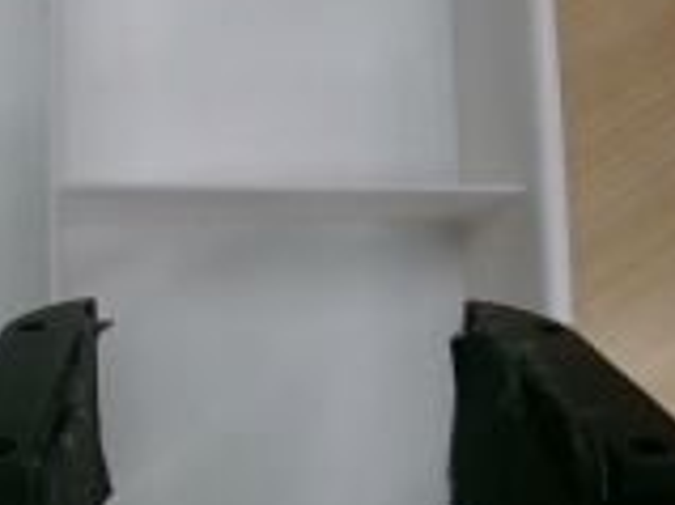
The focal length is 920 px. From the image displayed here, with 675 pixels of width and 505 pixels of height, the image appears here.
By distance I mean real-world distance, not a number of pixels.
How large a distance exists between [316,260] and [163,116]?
0.123 ft

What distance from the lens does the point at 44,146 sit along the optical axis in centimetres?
15.8

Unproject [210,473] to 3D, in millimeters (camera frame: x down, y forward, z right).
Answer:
(38, 156, -22)

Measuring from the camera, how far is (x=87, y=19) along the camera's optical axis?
0.537 feet

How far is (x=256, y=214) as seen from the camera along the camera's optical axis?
0.530 feet

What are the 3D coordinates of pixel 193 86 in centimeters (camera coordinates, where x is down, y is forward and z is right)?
(-3.0, 16.6, -2.6)

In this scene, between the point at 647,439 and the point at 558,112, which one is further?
the point at 558,112

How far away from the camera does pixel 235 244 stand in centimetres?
16.4

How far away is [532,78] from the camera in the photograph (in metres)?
0.15

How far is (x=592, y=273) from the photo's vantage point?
0.594ft

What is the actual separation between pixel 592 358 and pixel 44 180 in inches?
3.98

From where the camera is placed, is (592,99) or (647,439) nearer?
(647,439)

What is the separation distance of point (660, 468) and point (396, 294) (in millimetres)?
96

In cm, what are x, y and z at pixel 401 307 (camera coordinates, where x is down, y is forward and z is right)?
(1.0, 17.0, 1.1)

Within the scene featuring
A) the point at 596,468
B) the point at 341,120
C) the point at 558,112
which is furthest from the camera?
the point at 341,120

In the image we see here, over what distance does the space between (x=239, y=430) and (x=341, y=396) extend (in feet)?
0.06

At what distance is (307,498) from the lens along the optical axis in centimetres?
16.0

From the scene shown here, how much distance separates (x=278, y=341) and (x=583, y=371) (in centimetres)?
7.9

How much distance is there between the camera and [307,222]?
16.8cm

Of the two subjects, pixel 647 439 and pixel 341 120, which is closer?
pixel 647 439

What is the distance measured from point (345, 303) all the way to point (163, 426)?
3.9 centimetres

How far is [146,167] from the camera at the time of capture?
16.2 cm

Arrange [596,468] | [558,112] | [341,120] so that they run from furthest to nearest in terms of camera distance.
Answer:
[341,120] > [558,112] > [596,468]
